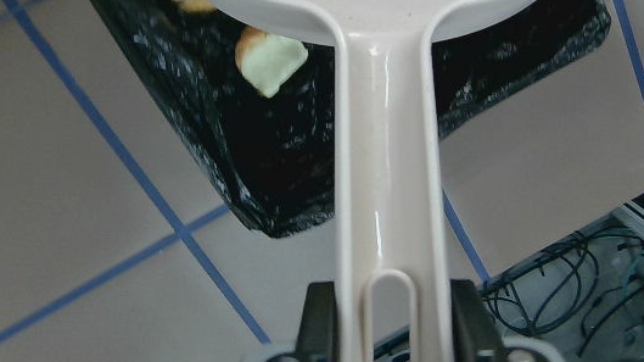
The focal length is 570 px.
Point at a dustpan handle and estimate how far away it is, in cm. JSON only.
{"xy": [388, 188], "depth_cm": 16.1}
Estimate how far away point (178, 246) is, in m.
0.555
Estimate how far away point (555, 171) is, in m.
0.604
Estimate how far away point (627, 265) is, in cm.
156.5
